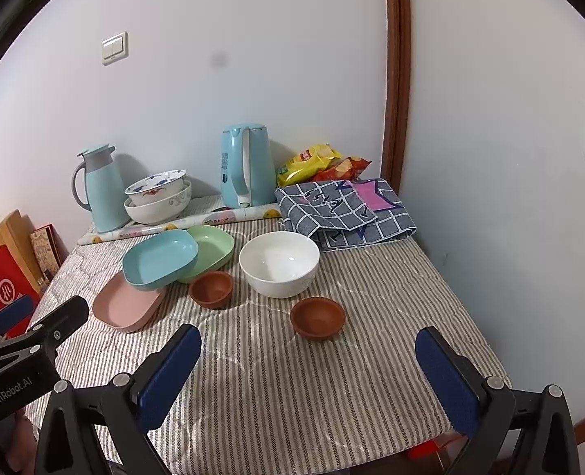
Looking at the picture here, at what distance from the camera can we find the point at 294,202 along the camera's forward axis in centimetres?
50.3

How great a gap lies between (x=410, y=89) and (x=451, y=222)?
1.305 feet

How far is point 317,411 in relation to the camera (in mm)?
232

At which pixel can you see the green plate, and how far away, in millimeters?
(214,246), 500 millimeters

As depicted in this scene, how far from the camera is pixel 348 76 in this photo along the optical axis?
60.6 cm

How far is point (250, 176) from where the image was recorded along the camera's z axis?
1.866 ft

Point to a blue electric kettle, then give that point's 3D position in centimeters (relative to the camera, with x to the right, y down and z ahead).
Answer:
(246, 166), at (-10.3, -15.8, 54.4)

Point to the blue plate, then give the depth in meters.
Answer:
(160, 258), 0.424 meters

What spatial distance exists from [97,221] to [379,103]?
2.938 feet

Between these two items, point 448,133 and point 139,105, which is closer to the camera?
point 448,133

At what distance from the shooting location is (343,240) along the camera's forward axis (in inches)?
19.27

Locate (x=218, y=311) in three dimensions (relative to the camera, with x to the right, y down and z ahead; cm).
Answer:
(-11.5, 11.2, 36.2)

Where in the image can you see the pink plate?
(126,305)

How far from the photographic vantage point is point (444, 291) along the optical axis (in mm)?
371

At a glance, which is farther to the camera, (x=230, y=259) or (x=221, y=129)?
(x=221, y=129)

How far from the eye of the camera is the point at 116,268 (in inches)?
18.05

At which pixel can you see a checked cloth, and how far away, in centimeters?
(345, 213), 52.1 centimeters

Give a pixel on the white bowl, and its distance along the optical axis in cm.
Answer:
[279,265], 42.2 cm

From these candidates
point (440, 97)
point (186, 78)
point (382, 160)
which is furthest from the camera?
point (382, 160)

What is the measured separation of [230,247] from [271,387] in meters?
0.28

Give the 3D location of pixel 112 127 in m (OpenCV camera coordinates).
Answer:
(-0.548, -0.340, 0.565)

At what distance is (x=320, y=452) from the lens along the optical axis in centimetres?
19.0

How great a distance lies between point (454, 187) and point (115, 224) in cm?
88.1
